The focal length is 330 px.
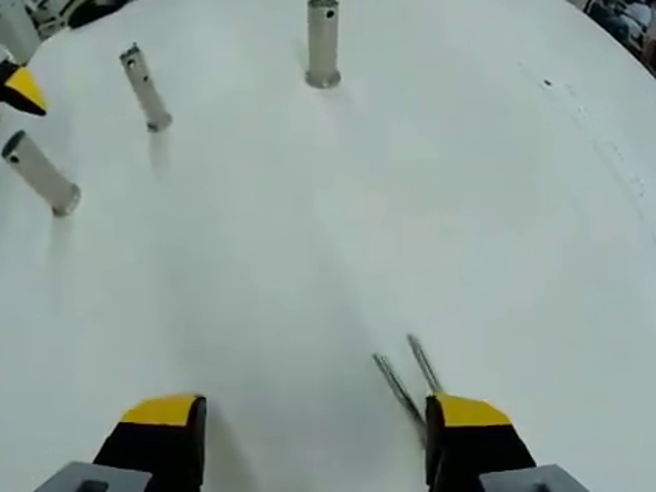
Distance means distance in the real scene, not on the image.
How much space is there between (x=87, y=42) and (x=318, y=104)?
0.36 meters

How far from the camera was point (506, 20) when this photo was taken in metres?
0.32

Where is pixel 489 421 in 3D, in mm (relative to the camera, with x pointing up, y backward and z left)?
(-52, -81, -50)

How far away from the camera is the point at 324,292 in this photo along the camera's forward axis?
0.15m

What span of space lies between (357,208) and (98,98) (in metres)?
0.25

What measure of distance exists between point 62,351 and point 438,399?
182mm

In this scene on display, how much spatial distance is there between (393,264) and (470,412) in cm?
8.4

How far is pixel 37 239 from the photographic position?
156 mm

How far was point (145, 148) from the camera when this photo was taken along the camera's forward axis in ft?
0.62

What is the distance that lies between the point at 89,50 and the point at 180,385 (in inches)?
16.01

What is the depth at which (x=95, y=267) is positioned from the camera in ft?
0.49

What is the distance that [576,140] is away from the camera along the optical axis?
0.708 feet

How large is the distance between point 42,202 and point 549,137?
39.2 centimetres

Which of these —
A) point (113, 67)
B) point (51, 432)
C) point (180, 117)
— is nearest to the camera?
point (51, 432)

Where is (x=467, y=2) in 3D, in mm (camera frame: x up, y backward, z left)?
(343, -338, -204)

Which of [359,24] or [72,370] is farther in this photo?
[359,24]

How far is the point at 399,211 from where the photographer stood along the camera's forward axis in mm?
172

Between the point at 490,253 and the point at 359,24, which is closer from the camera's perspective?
the point at 490,253

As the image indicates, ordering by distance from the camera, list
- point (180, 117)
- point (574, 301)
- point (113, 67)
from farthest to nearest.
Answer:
point (113, 67)
point (180, 117)
point (574, 301)

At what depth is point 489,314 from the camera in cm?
14.8

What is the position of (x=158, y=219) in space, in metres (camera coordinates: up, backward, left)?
(0.015, -0.165, 0.093)

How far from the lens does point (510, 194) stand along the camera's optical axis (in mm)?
182

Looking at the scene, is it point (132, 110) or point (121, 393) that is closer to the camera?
point (121, 393)
